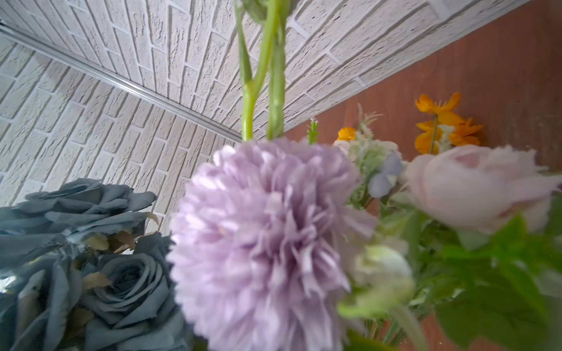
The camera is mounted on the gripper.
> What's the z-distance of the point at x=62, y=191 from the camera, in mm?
134 millimeters
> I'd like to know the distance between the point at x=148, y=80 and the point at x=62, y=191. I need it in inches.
28.3 inches
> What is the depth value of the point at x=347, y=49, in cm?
37.3 centimeters
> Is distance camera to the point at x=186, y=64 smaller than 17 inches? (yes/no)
No
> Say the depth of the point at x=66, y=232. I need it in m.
0.119 meters
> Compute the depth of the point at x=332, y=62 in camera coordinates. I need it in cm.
40.8 centimeters
